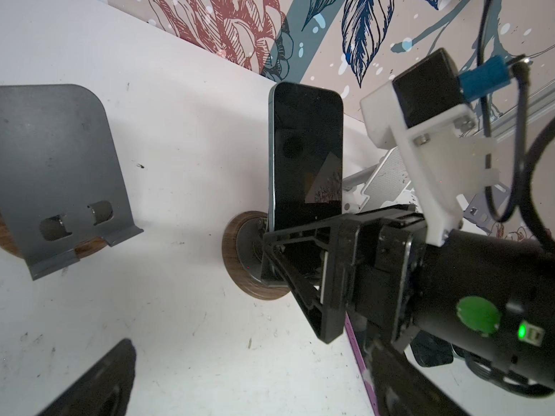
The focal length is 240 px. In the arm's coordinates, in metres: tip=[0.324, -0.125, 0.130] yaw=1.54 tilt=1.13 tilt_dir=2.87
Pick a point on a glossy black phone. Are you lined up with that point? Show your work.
Glossy black phone: at (306, 157)
Where the gripper would land if lowered vertically: (177, 370)
Offset right in the picture ~ 0.057 m
Offset up in the picture ~ 0.134 m
Picture right, in the arm's axes = (cos(yaw), sin(yaw)) = (cos(1.54), sin(1.54)) = (0.031, 1.000)
Picture up, in the arm's axes = (-sin(yaw), cos(yaw)) = (-1.000, 0.031)
Move = offset right * picture right + offset up * picture up = 0.057 * (0.031, 1.000) + 0.134 * (-1.000, 0.031) = (-0.132, 0.061) m
Target = tip + move = (0.324, -0.125) + (-0.132, 0.061) = (0.192, -0.064) m
Length of the move = sqrt((-0.132)**2 + 0.061**2) = 0.145 m
Lined up (within 0.02 m)? 0.145 >= 0.02, so no
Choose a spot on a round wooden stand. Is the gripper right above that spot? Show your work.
Round wooden stand: at (234, 257)
Where the gripper would land if lowered vertically: (177, 370)
Offset right in the picture ~ 0.040 m
Offset up in the picture ~ 0.089 m
Picture right, in the arm's axes = (cos(yaw), sin(yaw)) = (cos(1.54), sin(1.54)) = (0.031, 1.000)
Picture up, in the arm's axes = (-sin(yaw), cos(yaw)) = (-1.000, 0.031)
Move = offset right * picture right + offset up * picture up = 0.040 * (0.031, 1.000) + 0.089 * (-1.000, 0.031) = (-0.088, 0.043) m
Target = tip + move = (0.324, -0.125) + (-0.088, 0.043) = (0.236, -0.082) m
Length of the move = sqrt((-0.088)**2 + 0.043**2) = 0.098 m
Lined up (within 0.02 m)? 0.098 >= 0.02, so no
